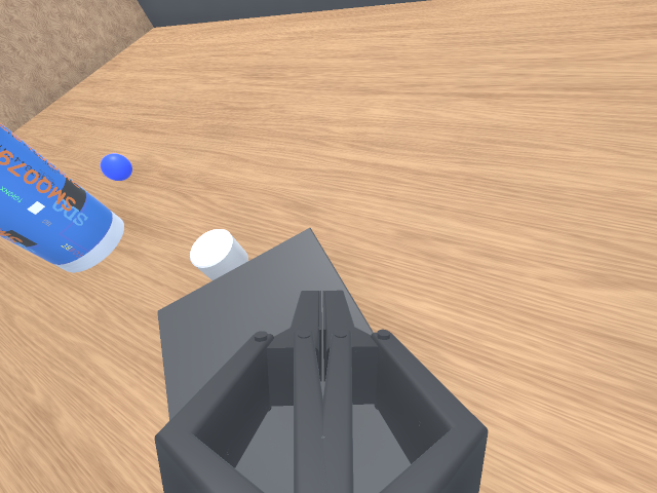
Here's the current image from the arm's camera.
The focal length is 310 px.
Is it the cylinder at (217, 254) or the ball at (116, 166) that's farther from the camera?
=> The ball.
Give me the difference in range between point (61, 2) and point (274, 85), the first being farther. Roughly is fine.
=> Roughly 156 millimeters.
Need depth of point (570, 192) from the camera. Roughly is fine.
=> Roughly 212 millimeters.
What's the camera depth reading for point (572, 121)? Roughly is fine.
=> Roughly 247 millimeters.
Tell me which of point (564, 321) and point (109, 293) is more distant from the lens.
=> Point (109, 293).
